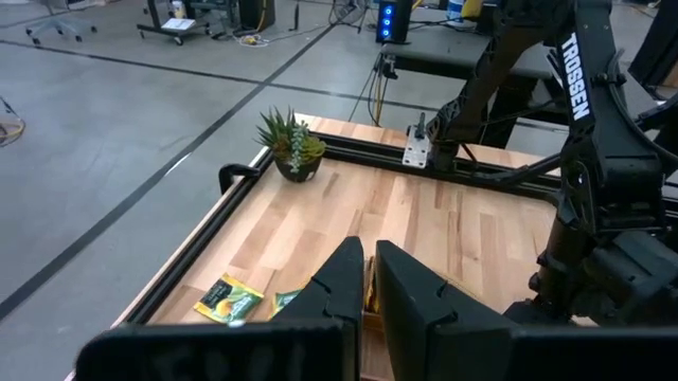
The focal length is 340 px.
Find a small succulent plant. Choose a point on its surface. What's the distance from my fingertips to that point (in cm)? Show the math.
Where the fingertips would meet: at (373, 253), depth ≈ 11.0 cm
Small succulent plant: at (298, 147), depth ≈ 66.7 cm
Ahead = object depth - fingertip depth = 66.7 - 11.0 = 55.7 cm
Right of the fingertips ≈ -9.5 cm
Down from the fingertips ≈ -10.8 cm
Straight-line distance = √(ahead² + right² + down²) = √(55.7² + (-9.5)² + (-10.8)²) = 57.5 cm
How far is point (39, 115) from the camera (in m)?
2.56
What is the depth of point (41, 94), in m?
2.83
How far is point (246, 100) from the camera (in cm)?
290.4
